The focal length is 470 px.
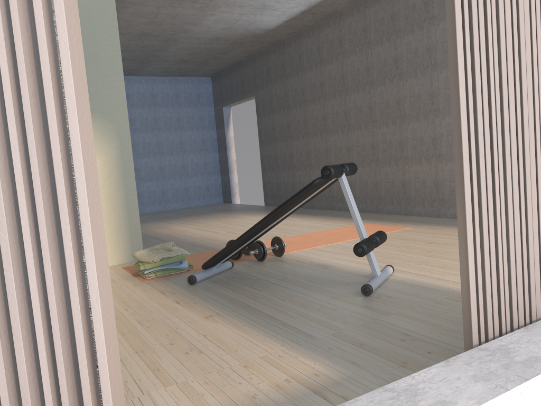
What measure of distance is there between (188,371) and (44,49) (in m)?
1.45

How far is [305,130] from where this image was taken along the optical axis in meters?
7.43

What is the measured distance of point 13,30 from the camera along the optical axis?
2.31 ft

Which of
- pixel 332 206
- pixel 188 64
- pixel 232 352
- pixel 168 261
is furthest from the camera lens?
pixel 188 64

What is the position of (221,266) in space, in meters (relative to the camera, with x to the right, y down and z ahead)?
(-0.37, 0.47, 3.52)

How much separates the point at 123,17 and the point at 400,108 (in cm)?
363

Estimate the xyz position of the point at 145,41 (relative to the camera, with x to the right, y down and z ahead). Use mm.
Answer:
(-1882, -2421, 7028)

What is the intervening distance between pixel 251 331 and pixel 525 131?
57.7 inches

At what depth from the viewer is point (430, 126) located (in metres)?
5.30

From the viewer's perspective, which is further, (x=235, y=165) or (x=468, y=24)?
(x=235, y=165)

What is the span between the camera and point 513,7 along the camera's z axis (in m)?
1.31

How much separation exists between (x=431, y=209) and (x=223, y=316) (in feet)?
12.0

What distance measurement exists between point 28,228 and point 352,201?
7.56ft

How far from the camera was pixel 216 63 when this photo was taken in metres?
8.91

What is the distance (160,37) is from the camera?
271 inches

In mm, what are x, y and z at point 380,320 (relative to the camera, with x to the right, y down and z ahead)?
(526, 559, 2237)

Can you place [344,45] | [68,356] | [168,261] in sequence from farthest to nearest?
[344,45]
[168,261]
[68,356]

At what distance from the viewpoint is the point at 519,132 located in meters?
1.34

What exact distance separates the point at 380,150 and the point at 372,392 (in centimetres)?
525

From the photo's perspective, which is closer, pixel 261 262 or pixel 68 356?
pixel 68 356

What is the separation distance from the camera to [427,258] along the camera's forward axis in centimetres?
342

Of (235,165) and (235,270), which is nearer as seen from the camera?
(235,270)

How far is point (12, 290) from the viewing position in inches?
28.0
